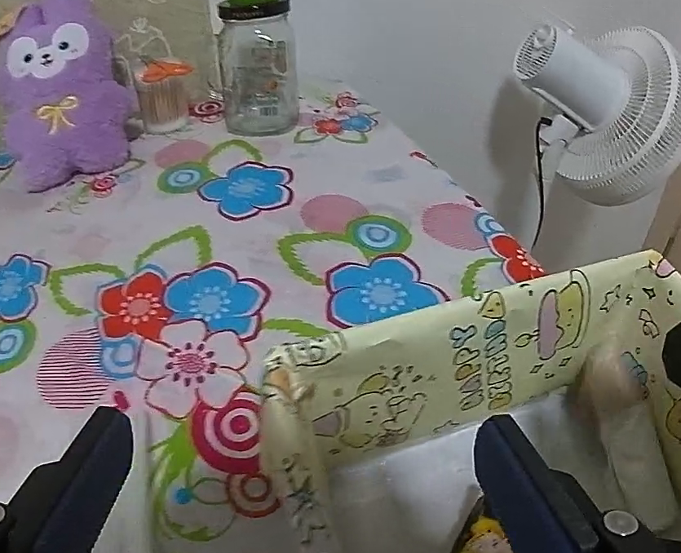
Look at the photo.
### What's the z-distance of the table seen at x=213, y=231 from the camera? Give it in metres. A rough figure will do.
approx. 0.38 metres

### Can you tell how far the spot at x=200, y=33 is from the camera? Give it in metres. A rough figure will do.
approx. 0.55 metres

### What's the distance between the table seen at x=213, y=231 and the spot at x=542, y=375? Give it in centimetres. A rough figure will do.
approx. 27 centimetres

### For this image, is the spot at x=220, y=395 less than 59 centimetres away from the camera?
yep

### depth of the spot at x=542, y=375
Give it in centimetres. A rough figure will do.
approx. 23 centimetres

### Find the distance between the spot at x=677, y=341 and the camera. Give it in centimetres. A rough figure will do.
approx. 13 centimetres

